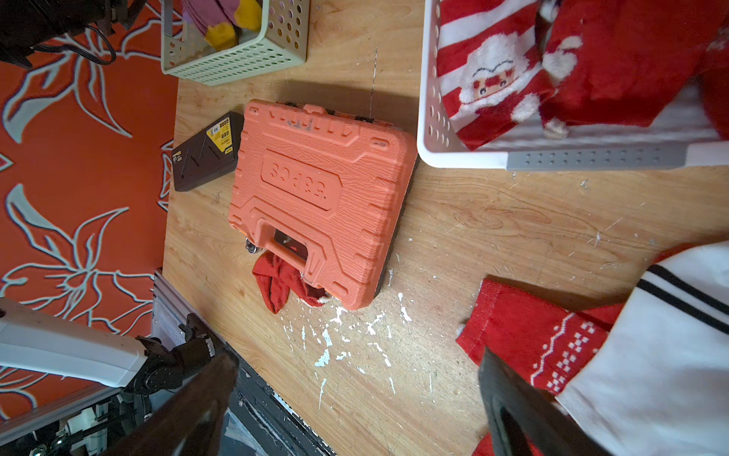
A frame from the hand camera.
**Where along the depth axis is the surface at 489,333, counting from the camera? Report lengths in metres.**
about 0.244 meters

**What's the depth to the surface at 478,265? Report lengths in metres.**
about 0.261 meters

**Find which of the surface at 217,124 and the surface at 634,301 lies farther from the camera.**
the surface at 217,124

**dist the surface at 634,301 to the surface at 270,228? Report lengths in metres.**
about 0.383 meters

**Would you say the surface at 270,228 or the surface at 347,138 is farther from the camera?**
the surface at 270,228

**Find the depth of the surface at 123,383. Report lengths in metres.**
about 0.411 meters

